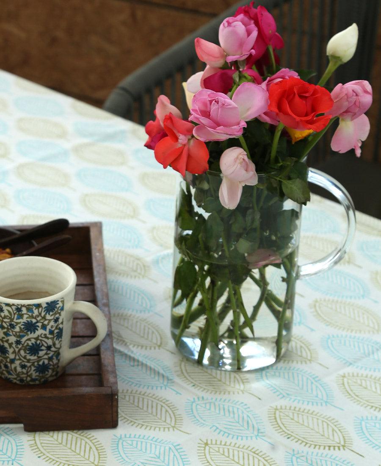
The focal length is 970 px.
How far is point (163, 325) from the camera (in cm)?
111.0
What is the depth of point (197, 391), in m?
1.002
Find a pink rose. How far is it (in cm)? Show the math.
Location: (226, 111)
Opposite edges: (194, 129), (267, 94)
Span in the image = sqrt((267 - 194)**2 + (129 - 94)**2) = 81 px
Actual span ~ 7.1 cm
Distance from the camera = focal length * actual span / span in the image = 970 * 7.1 / 81 = 85.0 cm
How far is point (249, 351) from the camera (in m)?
1.018
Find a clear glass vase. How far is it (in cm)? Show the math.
Location: (239, 271)
Opposite edges: (211, 366), (266, 177)
Span in the image = sqrt((266 - 211)**2 + (366 - 177)**2) = 197 px
Actual span ~ 19.9 cm
Distance from the camera = focal length * actual span / span in the image = 970 * 19.9 / 197 = 98.0 cm
